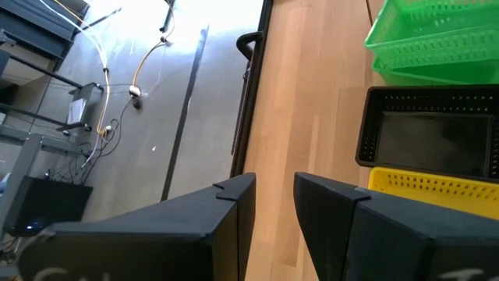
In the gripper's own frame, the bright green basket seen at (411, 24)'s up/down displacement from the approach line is 9.8 cm up.
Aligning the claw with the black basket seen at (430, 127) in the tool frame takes 24.0 cm to the right and 4.4 cm down.
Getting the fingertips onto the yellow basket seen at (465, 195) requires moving 24.2 cm to the right, 10.4 cm down and 16.1 cm forward.
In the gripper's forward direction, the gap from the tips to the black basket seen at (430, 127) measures 24.0 cm.
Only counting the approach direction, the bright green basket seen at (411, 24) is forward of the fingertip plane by 35.7 cm.
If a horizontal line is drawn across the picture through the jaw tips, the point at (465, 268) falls below it.
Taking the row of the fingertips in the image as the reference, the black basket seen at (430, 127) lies above it.
